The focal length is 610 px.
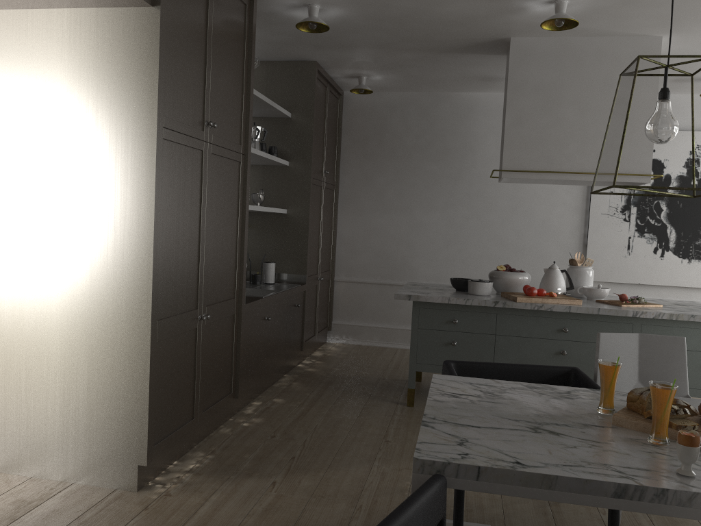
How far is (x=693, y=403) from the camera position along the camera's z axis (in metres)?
2.07

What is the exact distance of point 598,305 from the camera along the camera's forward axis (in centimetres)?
362

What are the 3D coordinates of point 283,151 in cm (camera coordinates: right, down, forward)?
(-53, -87, 475)

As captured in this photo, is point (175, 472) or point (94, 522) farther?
point (175, 472)

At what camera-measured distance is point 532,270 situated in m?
5.46

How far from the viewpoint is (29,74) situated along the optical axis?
8.10 feet

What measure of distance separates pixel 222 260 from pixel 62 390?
100 cm

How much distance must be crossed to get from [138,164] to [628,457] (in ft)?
6.47

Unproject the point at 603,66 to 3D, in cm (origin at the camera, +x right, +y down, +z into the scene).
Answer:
(157, -123, 378)

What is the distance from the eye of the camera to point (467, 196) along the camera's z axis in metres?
5.53

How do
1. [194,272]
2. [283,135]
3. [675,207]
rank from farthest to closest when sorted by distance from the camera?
[675,207] → [283,135] → [194,272]

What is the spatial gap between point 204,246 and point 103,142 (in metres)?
0.70

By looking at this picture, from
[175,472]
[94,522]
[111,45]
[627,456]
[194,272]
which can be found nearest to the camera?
[627,456]

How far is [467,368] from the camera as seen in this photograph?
98.4 inches

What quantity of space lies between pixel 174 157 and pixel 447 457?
175 cm

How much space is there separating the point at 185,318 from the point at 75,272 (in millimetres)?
522

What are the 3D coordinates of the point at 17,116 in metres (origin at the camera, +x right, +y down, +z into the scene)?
(-1.36, -0.60, 2.49)

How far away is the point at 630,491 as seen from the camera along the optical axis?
1364mm

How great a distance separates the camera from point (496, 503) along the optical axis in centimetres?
254

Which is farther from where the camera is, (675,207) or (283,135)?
(675,207)

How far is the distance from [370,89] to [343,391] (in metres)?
2.51

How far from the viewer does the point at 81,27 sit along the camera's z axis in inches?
95.1

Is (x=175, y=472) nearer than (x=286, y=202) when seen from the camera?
Yes
